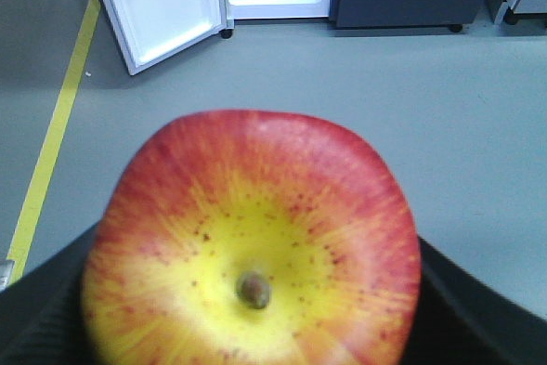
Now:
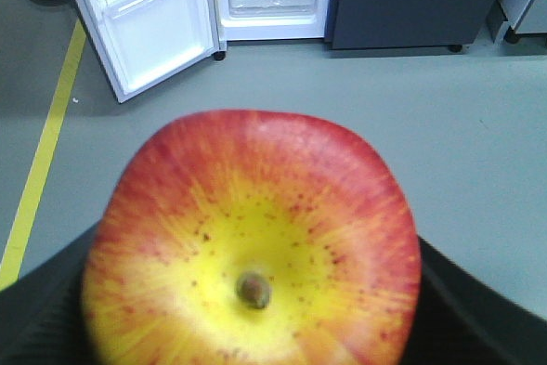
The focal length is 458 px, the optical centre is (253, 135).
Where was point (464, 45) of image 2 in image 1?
[464, 26]
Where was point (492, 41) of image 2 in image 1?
[492, 21]
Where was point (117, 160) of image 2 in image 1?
[128, 129]
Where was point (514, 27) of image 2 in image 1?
[512, 7]
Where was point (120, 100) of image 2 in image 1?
[131, 73]
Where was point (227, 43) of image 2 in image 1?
[235, 21]
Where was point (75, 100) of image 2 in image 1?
[88, 74]
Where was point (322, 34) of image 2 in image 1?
[327, 14]
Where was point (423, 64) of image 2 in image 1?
[424, 43]
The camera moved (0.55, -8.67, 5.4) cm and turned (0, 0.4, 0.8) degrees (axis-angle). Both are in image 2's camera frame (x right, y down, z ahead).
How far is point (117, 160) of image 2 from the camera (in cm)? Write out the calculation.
Match in image 1: (128, 129)
Lens distortion: small
Corrected for the turn = (128, 129) rotated by (0, -0.4, -0.8) degrees = (124, 131)
Disparity in y = 131 - 160 = -29 px
Pixels from centre = 131 - 135 = -4 px
Depth = (focal length · move down - pixels from centre · move ahead) / disparity = (458 · (-8.67) - (-4) · 5.4) / (-29) = (-3970.86 - (-21.6)) / (-29) = -3949.26 / (-29) = 136.2 cm
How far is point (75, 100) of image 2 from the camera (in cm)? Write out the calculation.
Match in image 1: (88, 74)
Lens distortion: small
Corrected for the turn = (88, 74) rotated by (0, -0.4, -0.8) degrees = (84, 76)
Disparity in y = 76 - 100 = -24 px
Pixels from centre = 76 - 135 = -59 px
Depth = (focal length · move down - pixels from centre · move ahead) / disparity = (458 · (-8.67) - (-59) · 5.4) / (-24) = (-3970.86 - (-318.6)) / (-24) = -3652.26 / (-24) = 152.2 cm
